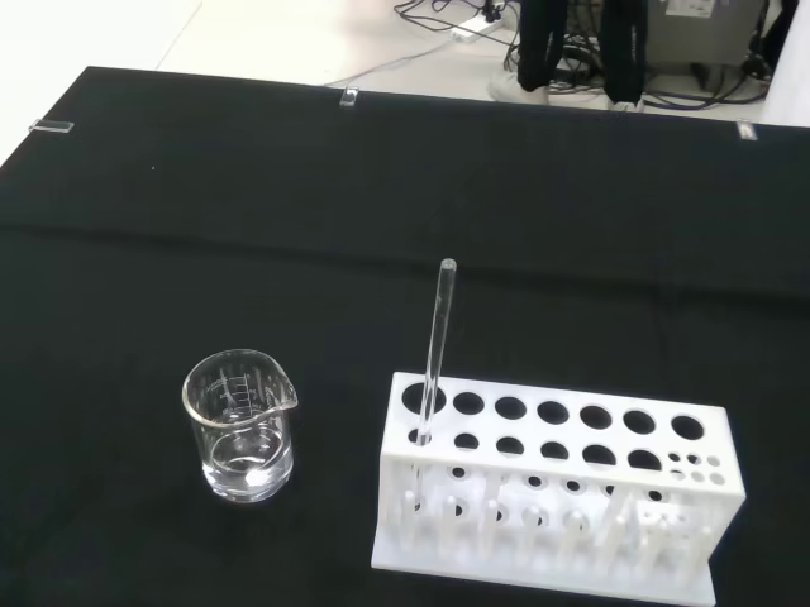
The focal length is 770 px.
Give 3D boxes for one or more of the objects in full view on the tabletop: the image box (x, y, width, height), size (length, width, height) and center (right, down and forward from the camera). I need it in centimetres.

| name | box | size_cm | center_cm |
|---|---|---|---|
| glass beaker | [182, 349, 115, 154] | [6.9, 6.8, 9.7] | [-11.4, 8.9, 55.0] |

